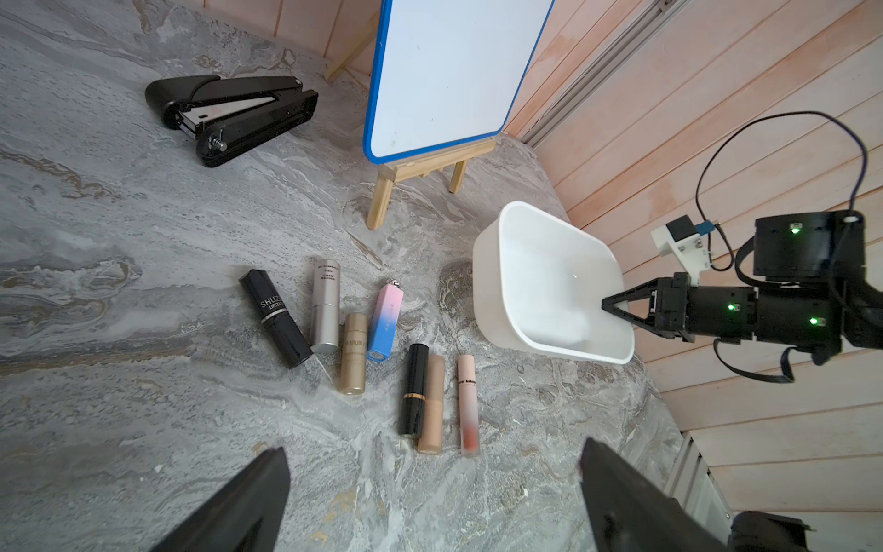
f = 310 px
> Does the small black lipstick at (277,320) lie left or right of the jaws?
left
> Please estimate how far the small black lipstick at (277,320) lies ahead of the gripper tips along its pointing axis. (in inches)
5.2
